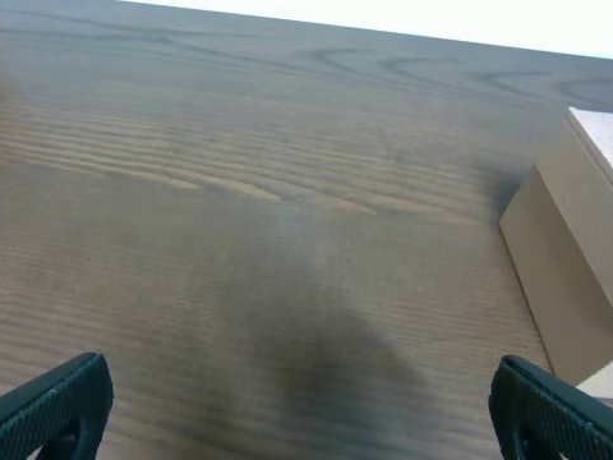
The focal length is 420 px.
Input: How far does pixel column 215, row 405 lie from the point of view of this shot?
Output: About 8.4 in.
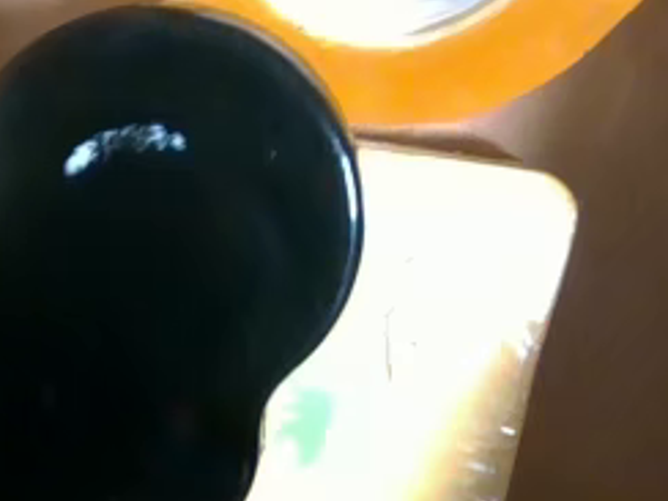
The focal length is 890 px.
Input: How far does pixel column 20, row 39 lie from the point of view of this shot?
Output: About 4.6 in.
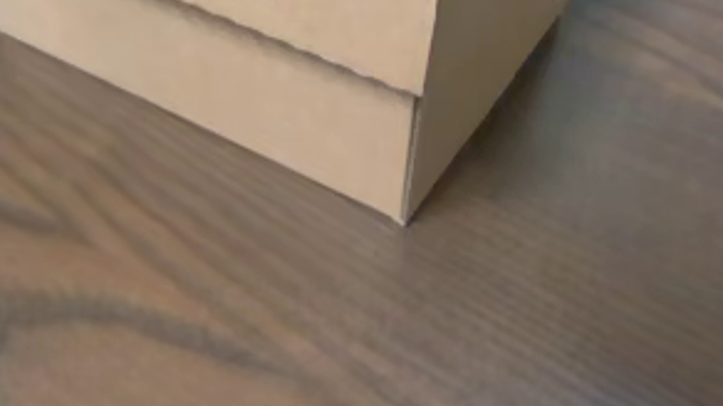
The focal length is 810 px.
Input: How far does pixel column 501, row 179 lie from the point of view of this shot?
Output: About 11.1 in.
